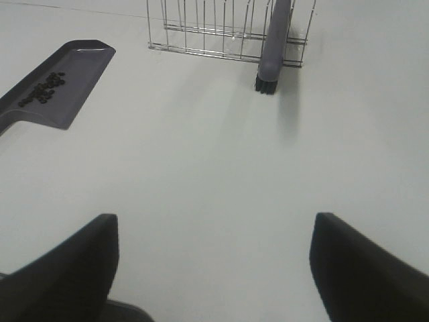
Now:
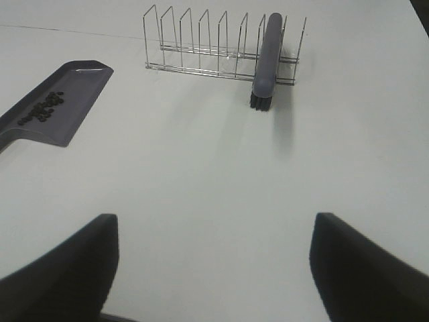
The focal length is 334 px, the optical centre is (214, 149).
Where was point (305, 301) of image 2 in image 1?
[305, 291]
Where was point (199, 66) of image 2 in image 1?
[203, 47]
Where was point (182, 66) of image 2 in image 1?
[186, 47]
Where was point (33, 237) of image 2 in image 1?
[33, 221]
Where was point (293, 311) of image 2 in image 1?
[293, 301]
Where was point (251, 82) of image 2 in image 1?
[256, 64]
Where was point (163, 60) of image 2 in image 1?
[166, 40]
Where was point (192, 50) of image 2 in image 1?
[197, 30]
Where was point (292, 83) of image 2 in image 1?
[299, 65]
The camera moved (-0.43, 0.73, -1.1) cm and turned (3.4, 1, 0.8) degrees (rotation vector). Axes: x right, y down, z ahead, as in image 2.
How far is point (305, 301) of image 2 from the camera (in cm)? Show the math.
Same point in image 1: (305, 291)
Lens distortion: small
Corrected for the turn = (305, 291) rotated by (-3.4, -1, -0.8) degrees = (303, 313)
Shift in y = 313 - 301 = 12 px
Pixels from centre = 313 - 149 = 164 px
Depth = (focal length * move down - pixels from centre * move ahead) / shift = (334 * 0.73 - 164 * (-1.1)) / 12 = (243.82 - (-180.4)) / 12 = 424.22 / 12 = 35.4 cm
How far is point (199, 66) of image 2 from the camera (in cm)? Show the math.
Same point in image 1: (203, 47)
Lens distortion: small
Corrected for the turn = (203, 47) rotated by (-3.4, -1, -0.8) degrees = (196, 68)
Shift in x = 196 - 199 = -3 px, too small to triangulate
Estimated depth: about 68.1 cm
